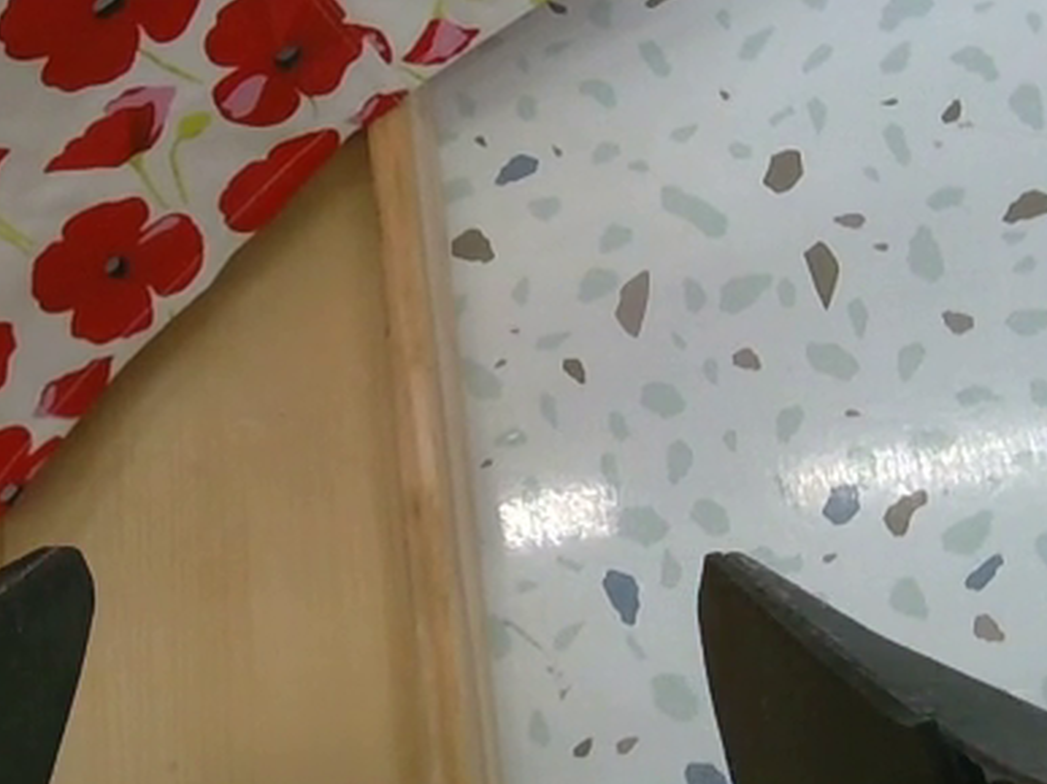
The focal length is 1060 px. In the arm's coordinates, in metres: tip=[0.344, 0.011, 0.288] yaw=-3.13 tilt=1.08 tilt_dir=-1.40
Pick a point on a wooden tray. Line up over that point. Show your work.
Wooden tray: pixel (244, 766)
Where the gripper would land: (621, 607)
Error right in the picture ≈ -0.155 m
Error up in the picture ≈ -0.062 m
Picture right, in the arm's axes = (cos(yaw), sin(yaw)) = (cos(-3.13), sin(-3.13)) = (-1.000, -0.012)
Picture up, in the arm's axes = (-sin(yaw), cos(yaw)) = (0.012, -1.000)
Move = error right * picture right + error up * picture up = -0.155 * (-1.000, -0.012) + (-0.062) * (0.012, -1.000) = (0.154, 0.064) m
Goal = tip + move = (0.344, 0.011) + (0.154, 0.064) = (0.498, 0.075) m
Length of the move = sqrt(0.154^2 + 0.064^2) = 0.167 m
Lined up before moving (within 0.02 m)? 0.167 >= 0.02, so no
